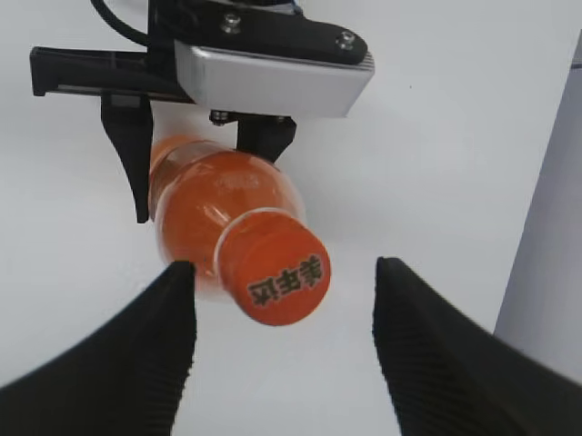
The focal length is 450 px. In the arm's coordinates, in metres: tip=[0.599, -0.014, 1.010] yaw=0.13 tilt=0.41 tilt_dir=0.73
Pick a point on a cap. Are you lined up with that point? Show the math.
Cap: at (275, 276)
Where the gripper would land: (287, 293)
Offset right in the picture: about -0.003 m
Offset up in the picture: about 0.005 m
Picture right, in the arm's axes = (cos(yaw), sin(yaw)) = (cos(0.13), sin(0.13)) = (0.992, 0.130)
Picture up, in the arm's axes = (-sin(yaw), cos(yaw)) = (-0.130, 0.992)
Move = offset right * picture right + offset up * picture up = -0.003 * (0.992, 0.130) + 0.005 * (-0.130, 0.992) = (-0.004, 0.005) m
Target = tip + move = (0.599, -0.014) + (-0.004, 0.005) = (0.595, -0.009) m
Length of the move = sqrt((-0.004)^2 + 0.005^2) = 0.006 m
Lined up (within 0.02 m)? 0.006 < 0.02, so yes
